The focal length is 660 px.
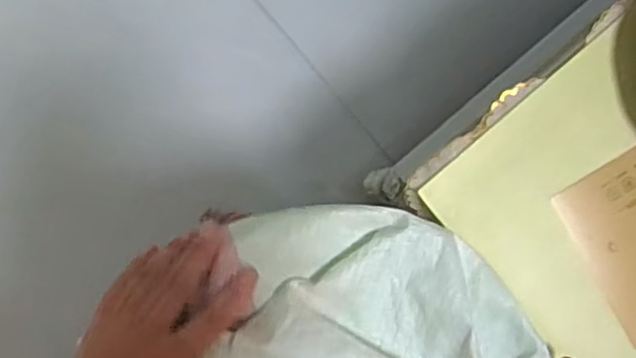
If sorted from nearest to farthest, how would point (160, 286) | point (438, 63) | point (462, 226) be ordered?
point (160, 286) → point (462, 226) → point (438, 63)

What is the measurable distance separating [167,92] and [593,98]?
0.730 metres

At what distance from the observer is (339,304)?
0.471 metres

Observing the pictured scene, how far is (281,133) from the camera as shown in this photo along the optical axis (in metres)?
1.060

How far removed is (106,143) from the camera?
1067 millimetres

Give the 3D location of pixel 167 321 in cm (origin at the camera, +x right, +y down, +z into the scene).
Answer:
(-9.6, 9.1, 43.3)

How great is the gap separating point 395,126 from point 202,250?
23.42 inches

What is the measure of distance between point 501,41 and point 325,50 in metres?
0.282

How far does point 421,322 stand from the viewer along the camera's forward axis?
0.474 meters

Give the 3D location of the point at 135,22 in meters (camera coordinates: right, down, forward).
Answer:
(-0.293, -0.254, 1.063)

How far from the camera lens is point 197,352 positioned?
1.426 feet

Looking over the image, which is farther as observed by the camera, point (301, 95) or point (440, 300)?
point (301, 95)

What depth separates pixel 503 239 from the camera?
1.825 ft

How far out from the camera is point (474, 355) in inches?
17.89

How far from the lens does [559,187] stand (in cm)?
53.2

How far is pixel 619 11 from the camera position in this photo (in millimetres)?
526

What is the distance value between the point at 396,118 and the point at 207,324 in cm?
63.2

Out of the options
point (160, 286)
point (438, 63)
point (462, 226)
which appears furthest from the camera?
point (438, 63)

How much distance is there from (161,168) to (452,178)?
0.658 metres

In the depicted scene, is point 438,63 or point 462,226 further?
point 438,63

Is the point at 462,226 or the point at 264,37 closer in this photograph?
the point at 462,226

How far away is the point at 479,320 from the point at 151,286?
23.5cm

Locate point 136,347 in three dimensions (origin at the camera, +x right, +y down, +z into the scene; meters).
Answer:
(-0.114, 0.106, 0.428)
